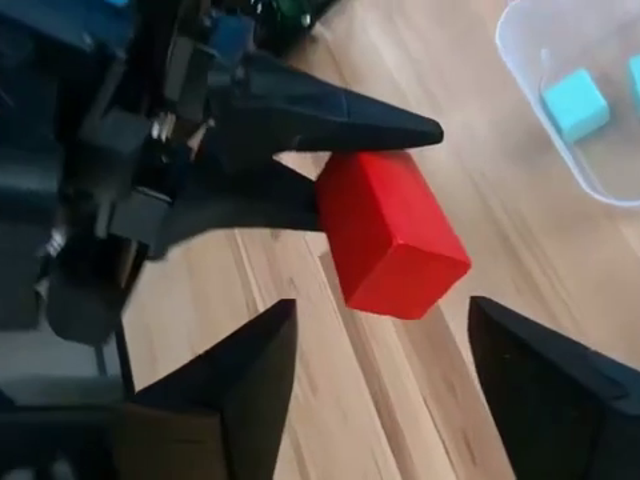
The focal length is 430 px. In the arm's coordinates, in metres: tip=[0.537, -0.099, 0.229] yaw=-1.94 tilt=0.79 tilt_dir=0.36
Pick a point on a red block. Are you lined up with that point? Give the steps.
Red block: pixel (399, 254)
Where the gripper would land if it went straight down: (413, 315)
Offset right in the picture ≈ 0.003 m
Offset up in the picture ≈ 0.015 m
Picture right, in the arm's axes = (cos(yaw), sin(yaw)) = (cos(-1.94), sin(-1.94)) = (-0.361, -0.933)
Picture up, in the arm's axes = (-sin(yaw), cos(yaw)) = (0.933, -0.361)
Move = offset right * picture right + offset up * picture up = 0.003 * (-0.361, -0.933) + 0.015 * (0.933, -0.361) = (0.013, -0.008) m
Goal = tip + move = (0.537, -0.099) + (0.013, -0.008) = (0.550, -0.107) m
Length of the move = sqrt(0.013^2 + (-0.008)^2) = 0.015 m
Lined up (within 0.02 m)? 0.015 < 0.02, so yes
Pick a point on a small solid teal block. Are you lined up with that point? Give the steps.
Small solid teal block: pixel (574, 102)
Where the gripper would land if it went straight down: (413, 315)
Offset right in the picture ≈ 0.034 m
Offset up in the picture ≈ 0.132 m
Picture right, in the arm's axes = (cos(yaw), sin(yaw)) = (cos(-1.94), sin(-1.94)) = (-0.361, -0.933)
Picture up, in the arm's axes = (-sin(yaw), cos(yaw)) = (0.933, -0.361)
Move = offset right * picture right + offset up * picture up = 0.034 * (-0.361, -0.933) + 0.132 * (0.933, -0.361) = (0.111, -0.079) m
Goal = tip + move = (0.537, -0.099) + (0.111, -0.079) = (0.648, -0.178) m
Length of the move = sqrt(0.111^2 + (-0.079)^2) = 0.136 m
Lined up (within 0.02 m)? 0.136 >= 0.02, so no
